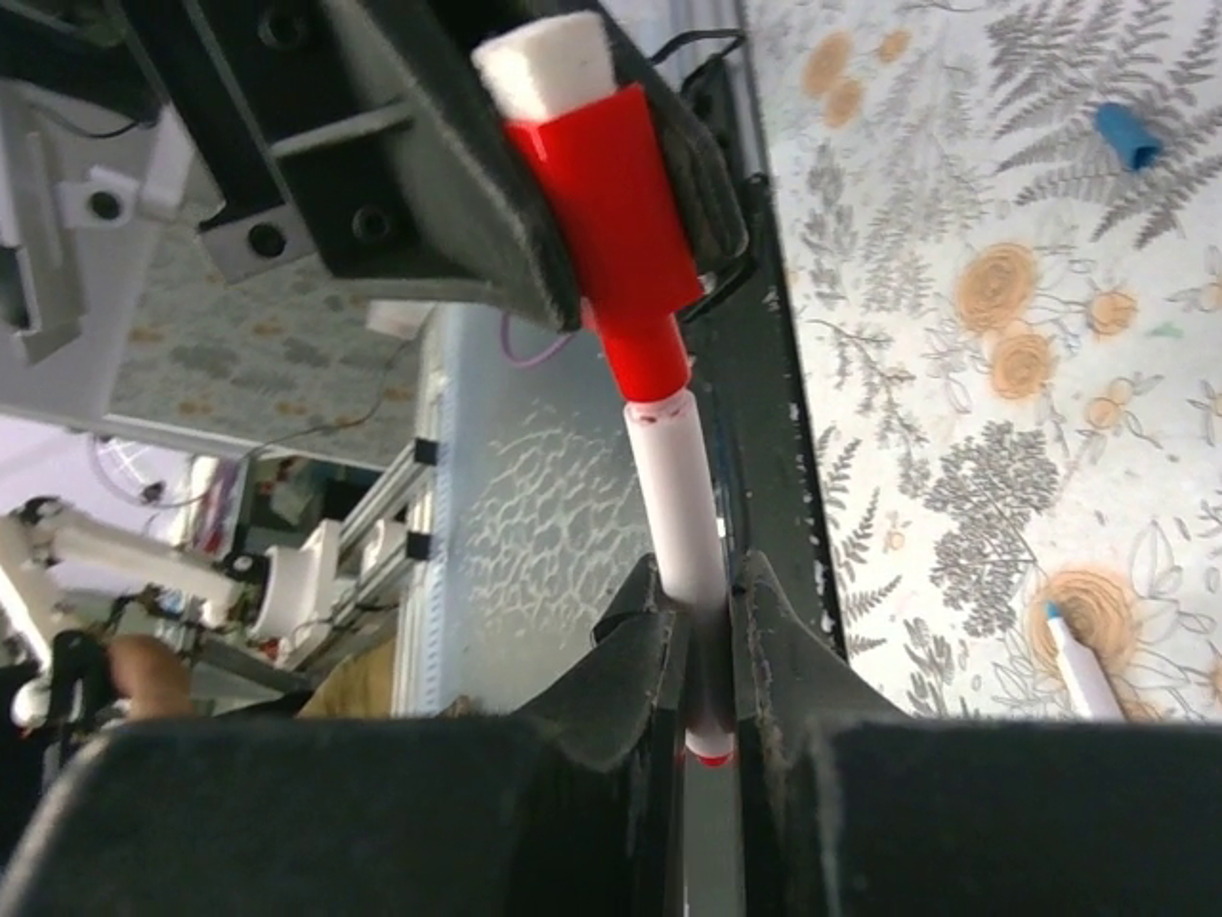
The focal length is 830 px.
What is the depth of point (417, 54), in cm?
8.5
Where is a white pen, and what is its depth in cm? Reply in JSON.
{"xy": [1074, 658], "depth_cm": 28.1}
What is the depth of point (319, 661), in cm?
103.1
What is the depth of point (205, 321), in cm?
215.6
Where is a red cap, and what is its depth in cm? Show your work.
Position in the image: (590, 151)
Endpoints: (574, 109), (662, 400)
Span in pixels = sqrt((662 - 574)^2 + (400 - 109)^2) = 304 px
Physical span: about 3.1 cm
Depth = focal length * physical span / span in pixels = 830 * 3.1 / 304 = 8.5 cm
